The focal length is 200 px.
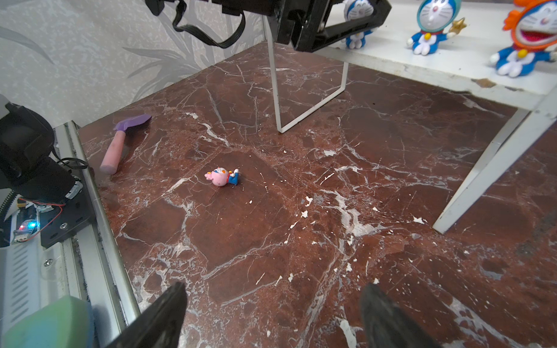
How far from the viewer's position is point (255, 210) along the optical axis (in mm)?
301

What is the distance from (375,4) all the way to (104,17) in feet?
2.20

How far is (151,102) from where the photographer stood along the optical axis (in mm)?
565

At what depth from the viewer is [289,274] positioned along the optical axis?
23.9 centimetres

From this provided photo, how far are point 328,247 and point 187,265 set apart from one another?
0.18 meters

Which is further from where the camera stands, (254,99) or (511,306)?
(254,99)

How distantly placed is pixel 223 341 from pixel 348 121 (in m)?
0.38

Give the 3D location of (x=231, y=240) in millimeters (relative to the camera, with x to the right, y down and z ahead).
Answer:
(-64, 85, 273)

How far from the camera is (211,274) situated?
0.811 feet

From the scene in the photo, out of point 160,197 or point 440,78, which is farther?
point 160,197

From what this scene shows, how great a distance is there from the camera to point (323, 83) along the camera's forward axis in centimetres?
52.1

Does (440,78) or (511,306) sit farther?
(511,306)

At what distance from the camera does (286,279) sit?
236 millimetres

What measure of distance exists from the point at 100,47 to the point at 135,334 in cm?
73.1

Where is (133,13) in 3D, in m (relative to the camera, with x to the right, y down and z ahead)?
(-0.396, -0.411, 0.543)

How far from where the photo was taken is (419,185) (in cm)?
30.1

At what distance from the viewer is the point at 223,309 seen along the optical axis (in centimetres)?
22.2
